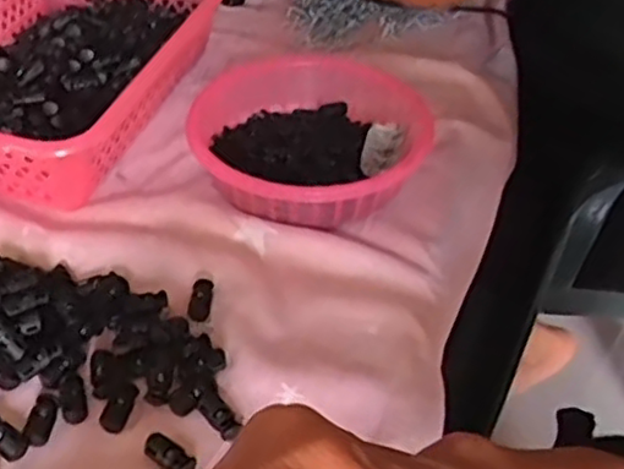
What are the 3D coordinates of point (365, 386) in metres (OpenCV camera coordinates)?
(0.029, 0.084, 0.439)

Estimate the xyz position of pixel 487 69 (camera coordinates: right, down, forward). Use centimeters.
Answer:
(15.8, -15.0, 71.7)

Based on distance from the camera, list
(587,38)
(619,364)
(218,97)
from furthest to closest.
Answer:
(619,364) > (587,38) > (218,97)

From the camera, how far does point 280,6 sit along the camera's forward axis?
2.511 ft

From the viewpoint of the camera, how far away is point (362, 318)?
0.47 meters

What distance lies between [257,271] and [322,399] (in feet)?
0.33

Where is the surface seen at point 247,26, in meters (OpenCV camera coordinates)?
(-0.062, -0.200, 0.741)

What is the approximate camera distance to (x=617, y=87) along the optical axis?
673 mm

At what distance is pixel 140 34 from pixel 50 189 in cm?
18.4

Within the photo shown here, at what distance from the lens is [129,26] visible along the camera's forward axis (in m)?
0.65

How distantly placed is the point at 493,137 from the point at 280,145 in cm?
18.2

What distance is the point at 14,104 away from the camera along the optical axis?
0.59 metres

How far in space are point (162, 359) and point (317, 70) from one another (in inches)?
10.87

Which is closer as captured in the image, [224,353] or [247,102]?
[224,353]

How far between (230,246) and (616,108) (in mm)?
372

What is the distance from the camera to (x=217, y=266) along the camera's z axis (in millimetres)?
495

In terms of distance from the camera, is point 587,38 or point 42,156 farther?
point 587,38

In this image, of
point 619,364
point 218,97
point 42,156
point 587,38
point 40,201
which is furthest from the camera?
point 619,364

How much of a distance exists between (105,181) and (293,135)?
0.14 m

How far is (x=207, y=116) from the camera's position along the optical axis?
0.58 m

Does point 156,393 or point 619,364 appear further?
point 619,364

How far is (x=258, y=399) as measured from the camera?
0.43m

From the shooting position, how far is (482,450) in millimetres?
286
